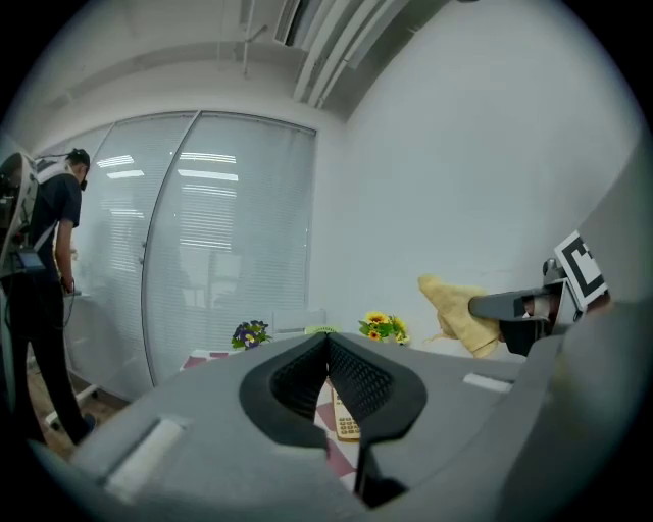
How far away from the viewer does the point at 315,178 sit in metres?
1.101

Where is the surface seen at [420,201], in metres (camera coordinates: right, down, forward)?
(0.395, -0.243, 0.562)

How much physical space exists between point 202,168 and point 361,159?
1.129 m

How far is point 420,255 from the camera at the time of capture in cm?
55.0

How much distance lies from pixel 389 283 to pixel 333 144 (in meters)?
1.300

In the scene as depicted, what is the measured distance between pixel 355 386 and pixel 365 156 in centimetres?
120.7

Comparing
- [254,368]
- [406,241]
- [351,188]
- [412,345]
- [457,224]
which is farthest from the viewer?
[351,188]

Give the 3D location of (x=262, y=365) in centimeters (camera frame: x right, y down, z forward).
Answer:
(-3.0, 5.1, 6.2)

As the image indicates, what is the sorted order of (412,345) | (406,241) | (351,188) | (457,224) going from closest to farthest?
(457,224)
(412,345)
(406,241)
(351,188)

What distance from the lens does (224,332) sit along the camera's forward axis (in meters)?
0.776

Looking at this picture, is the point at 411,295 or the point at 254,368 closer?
the point at 254,368

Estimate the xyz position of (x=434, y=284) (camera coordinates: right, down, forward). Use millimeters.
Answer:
(166, 39, 207)

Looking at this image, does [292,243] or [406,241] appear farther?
[292,243]

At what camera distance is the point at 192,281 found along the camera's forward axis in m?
0.739

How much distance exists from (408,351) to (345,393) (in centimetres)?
4.9

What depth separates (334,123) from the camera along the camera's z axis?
1.250 meters

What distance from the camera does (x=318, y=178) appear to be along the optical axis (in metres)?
1.112

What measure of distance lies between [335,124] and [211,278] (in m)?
1.722

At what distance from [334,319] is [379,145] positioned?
1.201 m

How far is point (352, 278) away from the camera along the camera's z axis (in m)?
0.957

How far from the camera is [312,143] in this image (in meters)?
1.155

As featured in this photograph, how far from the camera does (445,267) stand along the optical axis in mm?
455

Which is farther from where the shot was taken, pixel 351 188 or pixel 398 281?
pixel 351 188
